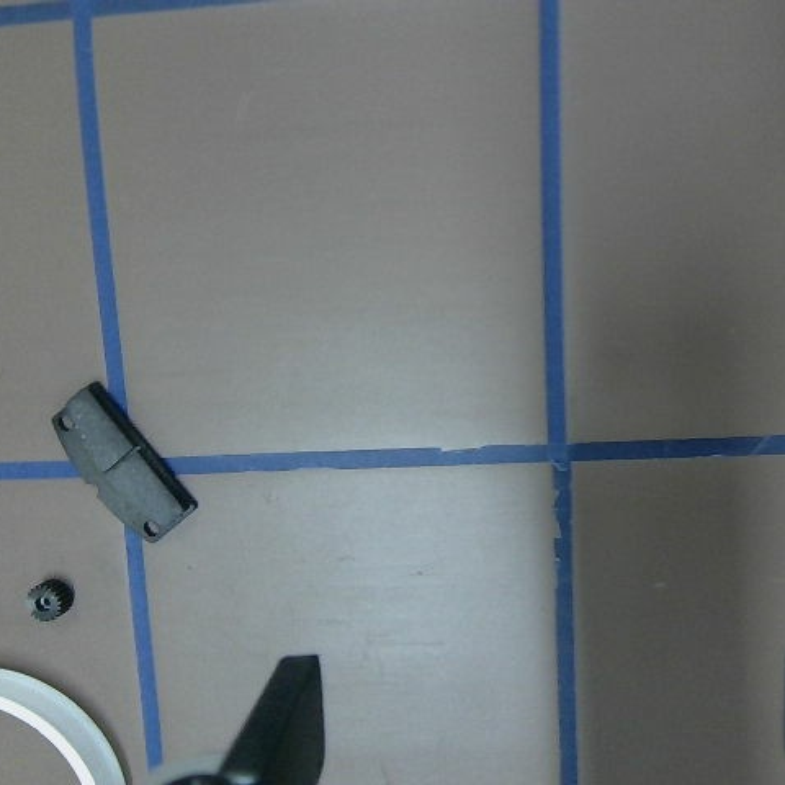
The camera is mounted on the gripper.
hand lateral shift for the gear: Left 26.0 cm.
the gear forward separation from the jaw tips along the tool axis: 25.4 cm.
